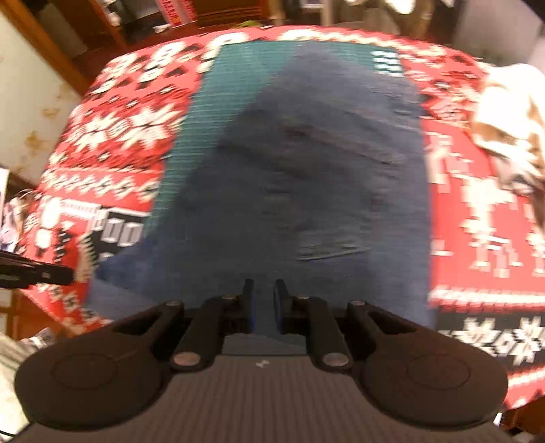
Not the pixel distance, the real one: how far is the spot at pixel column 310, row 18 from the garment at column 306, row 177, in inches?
60 in

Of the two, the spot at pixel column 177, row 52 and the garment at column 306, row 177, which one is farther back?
The spot at pixel column 177, row 52

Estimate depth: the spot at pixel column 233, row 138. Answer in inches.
11 in

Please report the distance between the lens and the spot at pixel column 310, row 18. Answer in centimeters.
114 cm

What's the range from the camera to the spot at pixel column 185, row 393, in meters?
0.04 m

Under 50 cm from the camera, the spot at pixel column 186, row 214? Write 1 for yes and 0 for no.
1

